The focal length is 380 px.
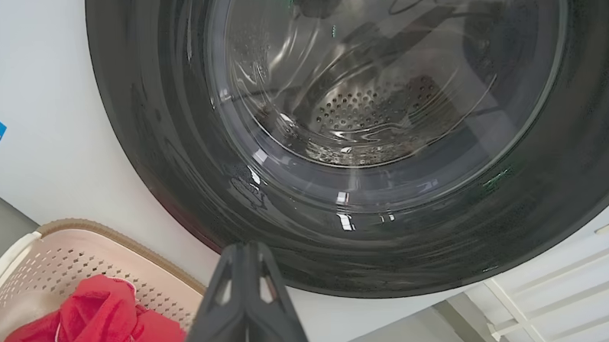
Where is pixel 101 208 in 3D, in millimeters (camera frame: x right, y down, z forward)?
(-243, 45, 423)

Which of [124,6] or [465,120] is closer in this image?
[124,6]

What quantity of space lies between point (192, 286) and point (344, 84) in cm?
30.0

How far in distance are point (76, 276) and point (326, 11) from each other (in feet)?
1.295

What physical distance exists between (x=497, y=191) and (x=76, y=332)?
0.435m

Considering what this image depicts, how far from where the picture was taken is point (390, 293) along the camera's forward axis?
1.348 ft

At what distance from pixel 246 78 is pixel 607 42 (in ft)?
0.933

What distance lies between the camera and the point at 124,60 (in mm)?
299

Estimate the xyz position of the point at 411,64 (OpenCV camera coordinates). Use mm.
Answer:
(96, -96, 358)

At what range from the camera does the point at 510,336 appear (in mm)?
1484

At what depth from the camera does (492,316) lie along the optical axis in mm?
1451

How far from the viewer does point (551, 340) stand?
149.7 centimetres

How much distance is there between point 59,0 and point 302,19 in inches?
8.31

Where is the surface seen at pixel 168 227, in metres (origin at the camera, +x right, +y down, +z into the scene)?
(-0.163, 0.068, 0.433)

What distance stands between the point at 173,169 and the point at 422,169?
251 mm

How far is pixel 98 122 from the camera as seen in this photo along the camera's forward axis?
362 mm

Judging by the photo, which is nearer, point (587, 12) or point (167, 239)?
point (587, 12)

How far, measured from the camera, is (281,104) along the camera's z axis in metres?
0.382

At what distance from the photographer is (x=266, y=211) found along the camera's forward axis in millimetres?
387

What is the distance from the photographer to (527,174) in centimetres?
35.2
